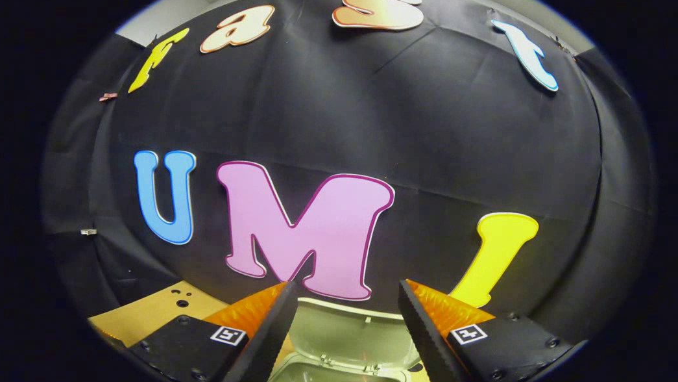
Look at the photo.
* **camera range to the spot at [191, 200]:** 401 mm
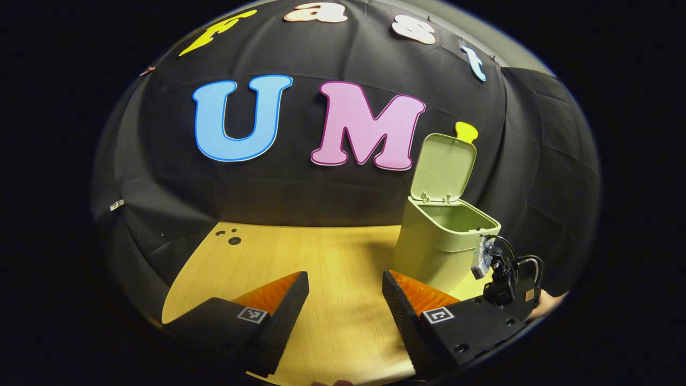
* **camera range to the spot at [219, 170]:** 494 mm
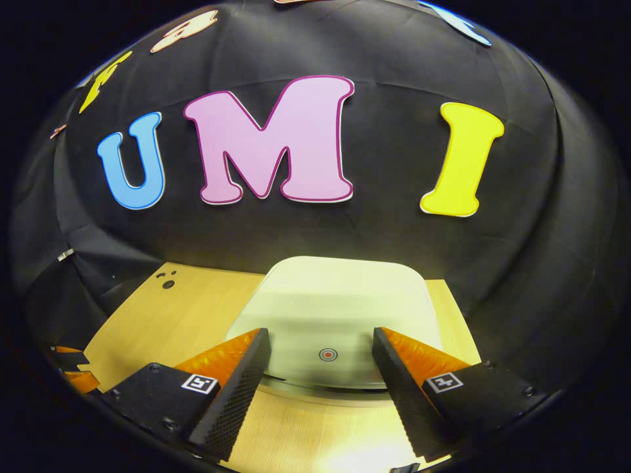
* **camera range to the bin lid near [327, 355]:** 142 mm
